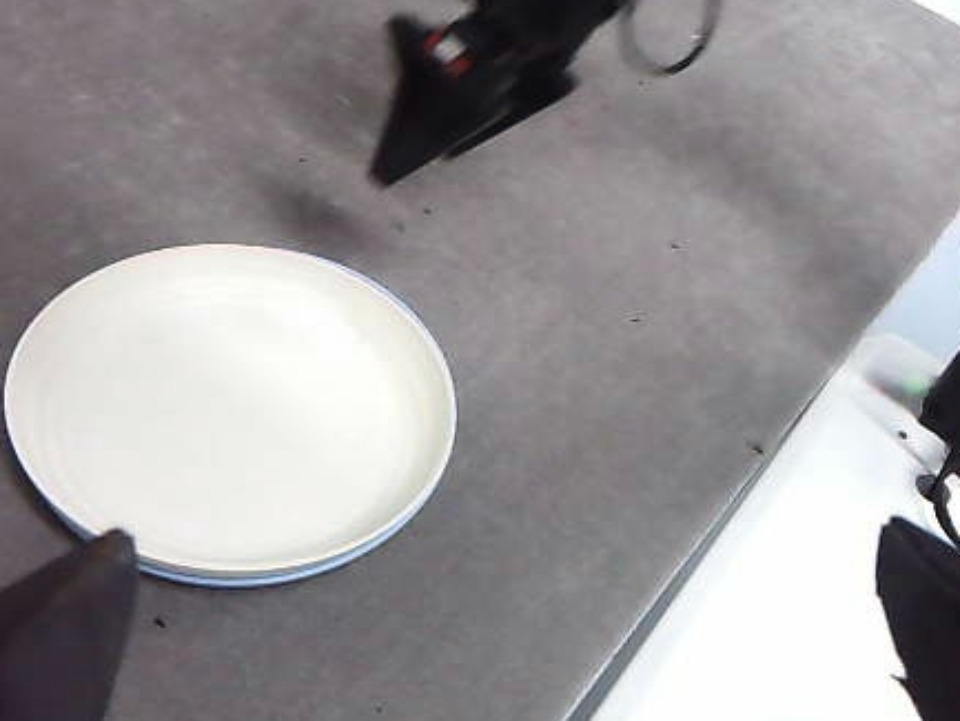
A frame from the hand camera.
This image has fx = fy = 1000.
true width of the white plate - 20.9 centimetres
